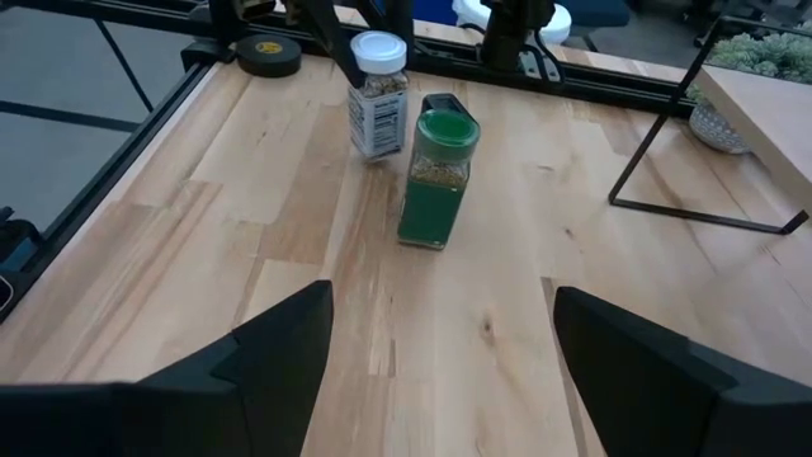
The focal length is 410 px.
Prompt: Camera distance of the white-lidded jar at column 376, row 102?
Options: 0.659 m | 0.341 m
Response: 0.341 m

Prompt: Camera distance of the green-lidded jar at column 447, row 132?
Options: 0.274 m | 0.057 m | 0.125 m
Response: 0.274 m

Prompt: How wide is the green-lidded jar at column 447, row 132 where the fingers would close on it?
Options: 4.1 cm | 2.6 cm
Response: 4.1 cm

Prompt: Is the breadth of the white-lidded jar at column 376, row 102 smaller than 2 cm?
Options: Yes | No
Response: No

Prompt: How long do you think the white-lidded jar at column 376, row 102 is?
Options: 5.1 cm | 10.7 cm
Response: 10.7 cm

